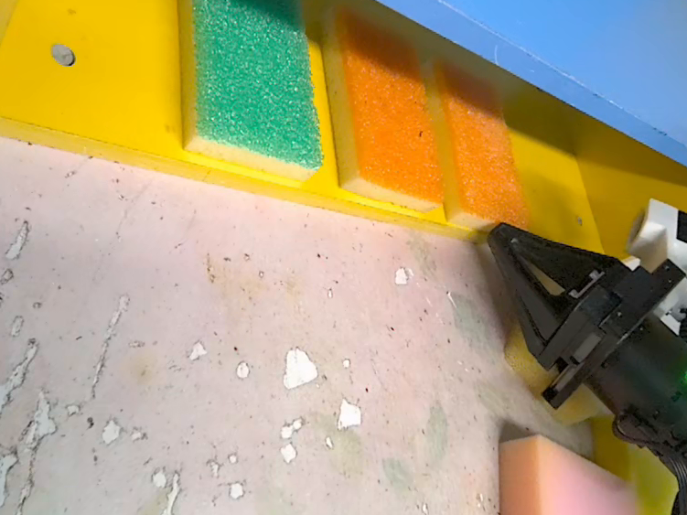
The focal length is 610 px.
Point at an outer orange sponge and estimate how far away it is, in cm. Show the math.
Pixel: (386, 151)
Edge pixels: (364, 20), (394, 203)
Size in pixels = √((394 - 364)² + (203 - 20)²) = 185 px
Physical size ≈ 11.0 cm
Depth = focal length · physical size / size in pixels = 610 · 11.0 / 185 = 36.3 cm
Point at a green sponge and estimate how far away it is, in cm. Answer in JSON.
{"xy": [240, 21], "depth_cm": 31.2}
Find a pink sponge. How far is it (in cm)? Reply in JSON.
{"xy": [569, 513], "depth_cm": 35.1}
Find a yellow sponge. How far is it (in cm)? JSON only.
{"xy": [649, 494], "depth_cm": 41.8}
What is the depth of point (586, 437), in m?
0.444
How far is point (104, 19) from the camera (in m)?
0.284
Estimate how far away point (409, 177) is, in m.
0.358
